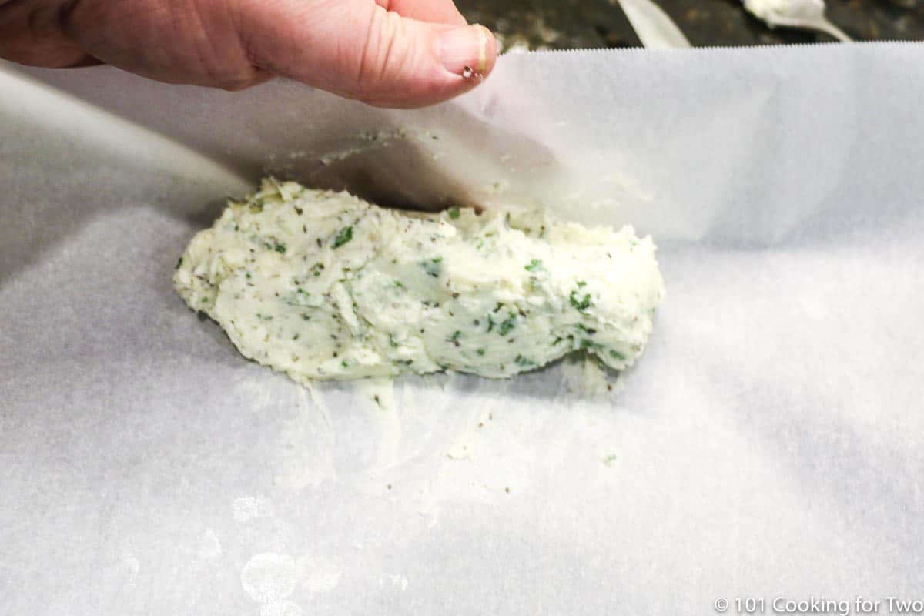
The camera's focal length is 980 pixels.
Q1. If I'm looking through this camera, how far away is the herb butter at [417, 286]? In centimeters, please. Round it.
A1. Around 24 cm.

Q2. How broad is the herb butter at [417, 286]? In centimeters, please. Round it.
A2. Around 4 cm.

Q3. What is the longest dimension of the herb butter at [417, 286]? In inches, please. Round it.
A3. Around 5 in.

